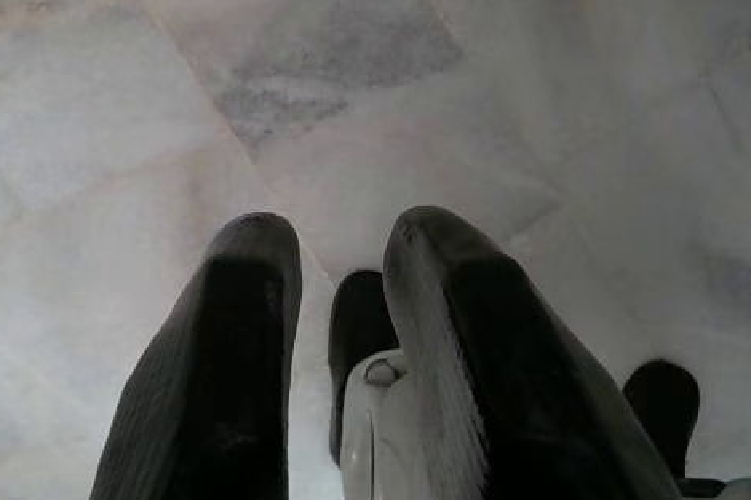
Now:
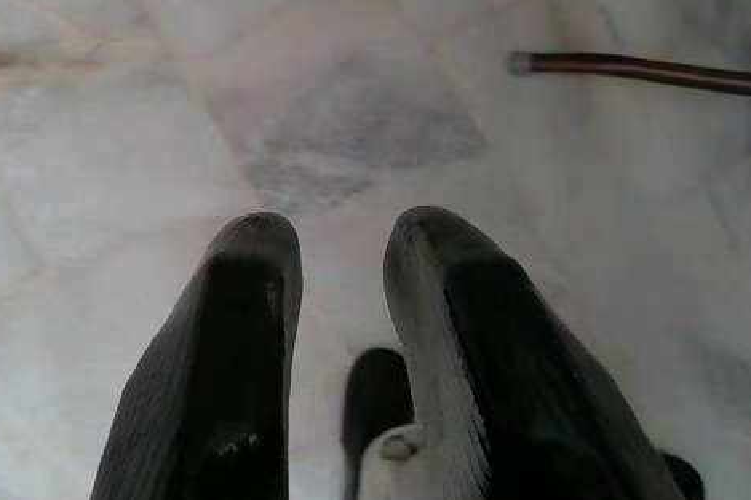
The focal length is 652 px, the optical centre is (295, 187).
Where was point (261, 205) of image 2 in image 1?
[236, 136]
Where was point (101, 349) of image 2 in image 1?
[88, 285]
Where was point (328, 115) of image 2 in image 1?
[296, 37]
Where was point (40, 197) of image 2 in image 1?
[17, 142]
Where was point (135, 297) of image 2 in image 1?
[116, 234]
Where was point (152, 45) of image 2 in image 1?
out of view
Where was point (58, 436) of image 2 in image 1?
[54, 371]
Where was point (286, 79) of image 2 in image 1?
[252, 2]
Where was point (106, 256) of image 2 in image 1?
[85, 195]
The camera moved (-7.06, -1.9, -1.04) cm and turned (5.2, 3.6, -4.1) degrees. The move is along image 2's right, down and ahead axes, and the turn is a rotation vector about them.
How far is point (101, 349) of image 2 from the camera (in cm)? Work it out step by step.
Same point in image 1: (88, 285)
Lens distortion: small
With the camera's turn undone = (88, 285) rotated by (-5.2, -3.6, 4.1) degrees = (29, 332)
Shift in x = 29 - 101 = -72 px
Pixels from centre = 29 - 295 = -266 px
Depth = (focal length × move right - pixels from centre × move ahead) / shift = (652 × (-7.06) - (-266) × (-1.04)) / (-72) = (-4603.12 - 276.64) / (-72) = -4879.76 / (-72) = 67.8 cm
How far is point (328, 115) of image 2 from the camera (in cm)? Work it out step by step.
Same point in image 1: (296, 37)
Lens distortion: small
With the camera's turn undone = (296, 37) rotated by (-5.2, -3.6, 4.1) degrees = (264, 97)
Shift in x = 264 - 328 = -64 px
Pixels from centre = 264 - 295 = -31 px
Depth = (focal length × move right - pixels from centre × move ahead) / shift = (652 × (-7.06) - (-31) × (-1.04)) / (-64) = (-4603.12 - 32.24) / (-64) = -4635.36 / (-64) = 72.4 cm
